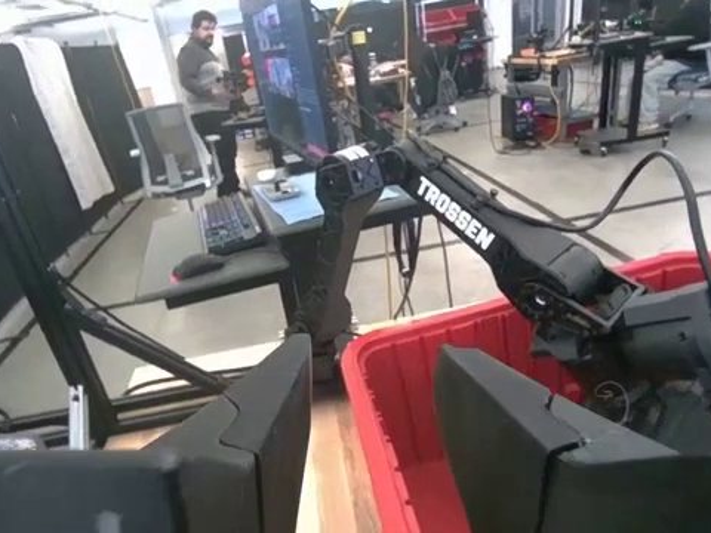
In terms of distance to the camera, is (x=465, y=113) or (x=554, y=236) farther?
(x=465, y=113)

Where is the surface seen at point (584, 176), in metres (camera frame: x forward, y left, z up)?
(4.100, -1.895, 0.746)

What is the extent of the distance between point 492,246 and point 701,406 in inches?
7.97

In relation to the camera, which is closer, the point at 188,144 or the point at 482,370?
the point at 482,370

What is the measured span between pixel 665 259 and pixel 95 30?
518.2cm

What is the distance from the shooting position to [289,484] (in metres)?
0.076

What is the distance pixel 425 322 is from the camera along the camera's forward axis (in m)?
0.554

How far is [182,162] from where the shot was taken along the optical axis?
133.71 inches

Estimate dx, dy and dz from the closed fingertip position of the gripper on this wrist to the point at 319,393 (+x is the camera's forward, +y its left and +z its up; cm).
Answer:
(65.3, 6.2, -18.3)

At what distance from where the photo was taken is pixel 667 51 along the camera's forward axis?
4.571 m

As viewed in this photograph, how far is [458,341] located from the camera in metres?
0.554

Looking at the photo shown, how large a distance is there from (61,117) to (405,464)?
447.2 cm

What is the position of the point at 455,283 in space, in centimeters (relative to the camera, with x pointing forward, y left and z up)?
(279.9, -56.9, -9.8)

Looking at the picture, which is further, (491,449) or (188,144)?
(188,144)

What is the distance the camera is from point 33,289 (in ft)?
2.019

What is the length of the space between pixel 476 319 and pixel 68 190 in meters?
4.345

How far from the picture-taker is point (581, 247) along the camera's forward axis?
0.430 metres

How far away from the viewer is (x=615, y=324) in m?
0.398

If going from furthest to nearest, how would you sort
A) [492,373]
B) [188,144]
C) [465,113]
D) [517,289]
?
[465,113]
[188,144]
[517,289]
[492,373]

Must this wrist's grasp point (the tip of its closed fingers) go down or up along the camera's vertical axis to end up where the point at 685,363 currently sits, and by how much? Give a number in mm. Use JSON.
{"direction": "down", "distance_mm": 52}

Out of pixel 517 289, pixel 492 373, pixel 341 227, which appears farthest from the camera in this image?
pixel 341 227

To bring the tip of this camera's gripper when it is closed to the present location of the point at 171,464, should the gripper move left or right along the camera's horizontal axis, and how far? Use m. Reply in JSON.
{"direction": "left", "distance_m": 0.017}

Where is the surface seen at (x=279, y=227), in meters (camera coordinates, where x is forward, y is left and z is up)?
(1.098, 0.177, 0.090)

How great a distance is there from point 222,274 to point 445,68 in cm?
514.1

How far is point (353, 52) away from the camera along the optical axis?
1428mm

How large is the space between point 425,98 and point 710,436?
5.658 meters

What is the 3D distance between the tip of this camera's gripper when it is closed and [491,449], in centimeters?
3.9
